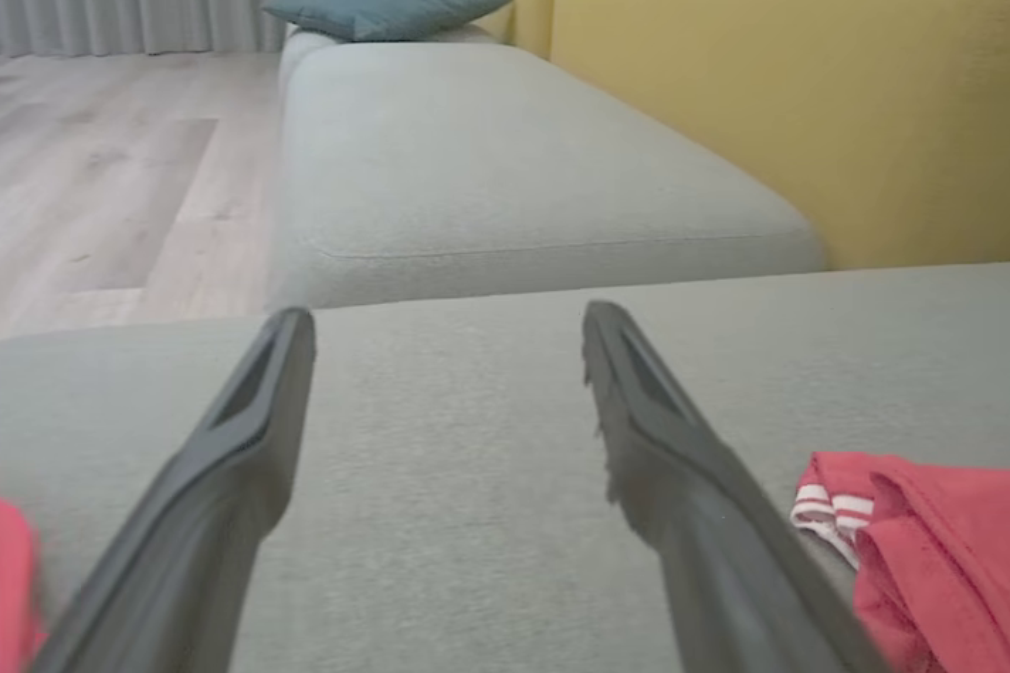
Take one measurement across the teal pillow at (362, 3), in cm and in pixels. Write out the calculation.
Physical size ≈ 64.1 cm
Edges: (265, 3), (511, 3)
Apparent size = 511 − 265 = 246 px
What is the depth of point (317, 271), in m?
0.627
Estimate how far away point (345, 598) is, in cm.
24.9
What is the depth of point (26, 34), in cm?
335.4
